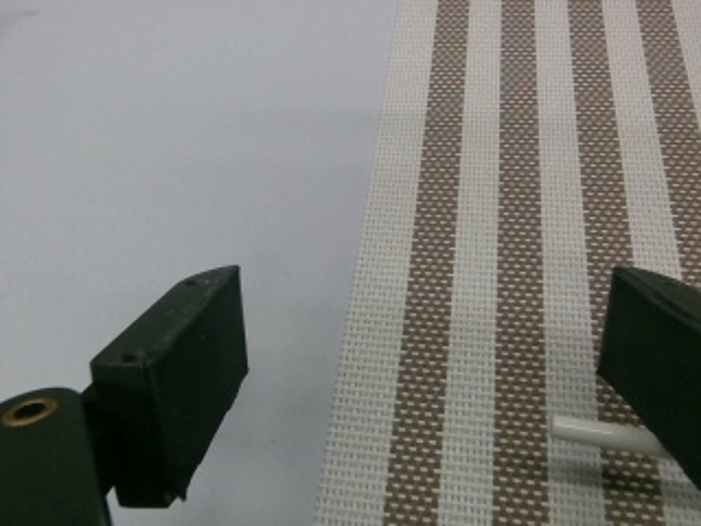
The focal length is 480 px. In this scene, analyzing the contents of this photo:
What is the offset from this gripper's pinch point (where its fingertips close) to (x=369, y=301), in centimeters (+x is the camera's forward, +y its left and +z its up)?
(1.2, 1.2, -0.1)

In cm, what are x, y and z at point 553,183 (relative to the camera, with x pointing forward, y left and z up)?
(13.0, -5.7, 2.3)

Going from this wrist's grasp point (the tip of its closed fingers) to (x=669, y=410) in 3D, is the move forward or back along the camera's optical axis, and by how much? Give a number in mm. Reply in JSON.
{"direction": "back", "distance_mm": 40}

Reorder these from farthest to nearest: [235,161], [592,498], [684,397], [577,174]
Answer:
[235,161] → [577,174] → [592,498] → [684,397]

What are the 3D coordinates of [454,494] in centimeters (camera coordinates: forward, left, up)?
(10.0, -2.2, -4.9)

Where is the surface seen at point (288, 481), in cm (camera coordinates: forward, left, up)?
(10.7, 1.4, -4.9)

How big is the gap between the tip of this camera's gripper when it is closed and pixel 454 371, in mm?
19

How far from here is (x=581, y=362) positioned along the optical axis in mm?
107

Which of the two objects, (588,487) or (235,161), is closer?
(588,487)

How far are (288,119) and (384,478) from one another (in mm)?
111

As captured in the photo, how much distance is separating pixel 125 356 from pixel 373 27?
0.15 meters

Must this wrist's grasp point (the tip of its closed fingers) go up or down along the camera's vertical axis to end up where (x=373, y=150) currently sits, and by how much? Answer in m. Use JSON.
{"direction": "up", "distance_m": 0.043}

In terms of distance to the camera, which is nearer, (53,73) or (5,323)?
(5,323)

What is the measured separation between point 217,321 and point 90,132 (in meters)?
0.12

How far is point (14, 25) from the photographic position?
20.3 cm

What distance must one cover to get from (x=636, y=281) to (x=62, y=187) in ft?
0.54

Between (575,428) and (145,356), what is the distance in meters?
0.08

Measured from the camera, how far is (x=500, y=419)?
0.344 feet

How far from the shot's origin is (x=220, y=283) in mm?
88

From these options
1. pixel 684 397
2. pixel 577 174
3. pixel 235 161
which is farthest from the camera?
pixel 235 161

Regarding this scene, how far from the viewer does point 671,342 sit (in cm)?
7.1

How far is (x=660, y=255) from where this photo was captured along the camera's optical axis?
0.12 metres

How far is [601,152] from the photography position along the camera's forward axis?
0.13 metres

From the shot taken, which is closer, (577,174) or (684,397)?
(684,397)

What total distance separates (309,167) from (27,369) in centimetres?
9.4

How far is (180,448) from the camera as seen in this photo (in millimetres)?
72

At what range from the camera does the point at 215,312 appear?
84mm
